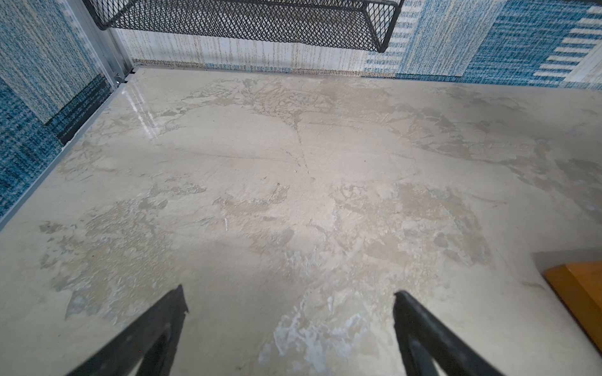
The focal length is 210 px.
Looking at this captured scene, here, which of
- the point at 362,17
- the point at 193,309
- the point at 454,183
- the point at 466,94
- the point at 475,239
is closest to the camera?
the point at 193,309

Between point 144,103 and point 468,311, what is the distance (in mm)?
407

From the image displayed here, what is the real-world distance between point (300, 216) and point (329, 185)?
4.7cm

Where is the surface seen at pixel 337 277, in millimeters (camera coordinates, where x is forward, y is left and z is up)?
(175, -28, -67)

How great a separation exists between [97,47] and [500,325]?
0.580 m

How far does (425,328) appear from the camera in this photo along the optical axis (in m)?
0.077

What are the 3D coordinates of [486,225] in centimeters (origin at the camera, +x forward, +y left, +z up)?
(21.9, -17.8, -3.4)

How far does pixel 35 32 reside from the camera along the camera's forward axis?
9.36 inches

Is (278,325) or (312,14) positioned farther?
(312,14)

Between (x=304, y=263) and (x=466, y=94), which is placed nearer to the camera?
(x=304, y=263)

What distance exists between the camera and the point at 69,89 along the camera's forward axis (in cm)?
28.4

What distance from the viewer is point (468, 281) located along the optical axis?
18.5 centimetres

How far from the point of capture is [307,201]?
21.3cm

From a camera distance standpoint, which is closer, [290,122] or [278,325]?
[278,325]

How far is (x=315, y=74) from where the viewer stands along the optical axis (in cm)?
37.7

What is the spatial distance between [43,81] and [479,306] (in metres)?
0.519

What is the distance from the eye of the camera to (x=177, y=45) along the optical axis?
0.349 m

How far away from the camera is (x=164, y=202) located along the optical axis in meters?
0.195

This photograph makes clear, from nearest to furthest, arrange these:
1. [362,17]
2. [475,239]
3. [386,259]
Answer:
[386,259] → [475,239] → [362,17]

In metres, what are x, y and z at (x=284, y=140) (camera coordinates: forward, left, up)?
(0.261, 0.021, 0.056)

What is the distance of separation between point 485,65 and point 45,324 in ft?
2.183

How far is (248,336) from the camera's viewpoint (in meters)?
0.146

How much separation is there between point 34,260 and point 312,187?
0.235 m
